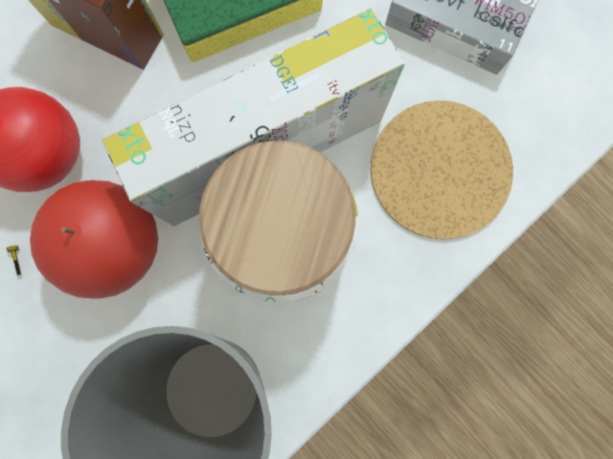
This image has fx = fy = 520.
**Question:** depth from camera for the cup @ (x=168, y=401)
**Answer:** Roughly 12.6 inches

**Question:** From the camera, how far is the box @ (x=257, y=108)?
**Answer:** Roughly 10.3 inches

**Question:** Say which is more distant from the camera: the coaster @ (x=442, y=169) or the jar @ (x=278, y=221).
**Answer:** The coaster

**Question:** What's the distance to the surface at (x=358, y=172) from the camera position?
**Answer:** Roughly 13.6 inches

